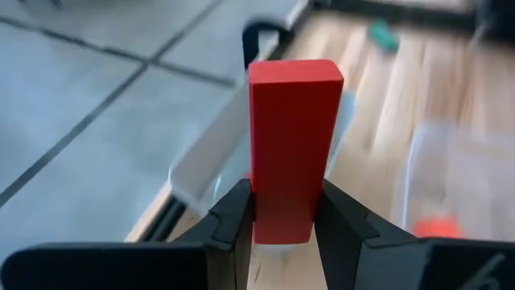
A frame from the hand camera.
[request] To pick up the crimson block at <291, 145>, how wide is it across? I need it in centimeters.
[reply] 2.4cm
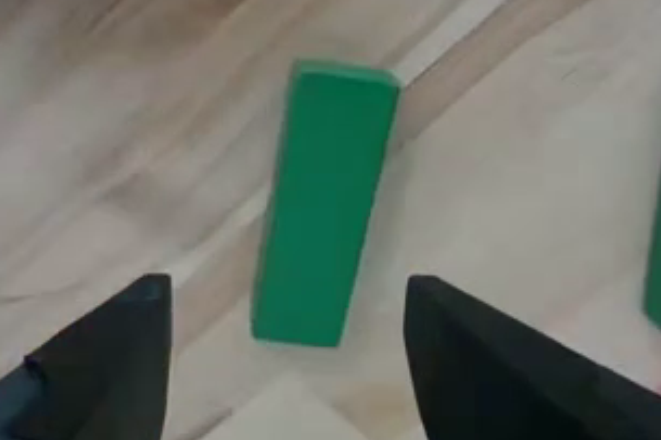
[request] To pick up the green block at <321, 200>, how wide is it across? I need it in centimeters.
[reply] 2.7cm
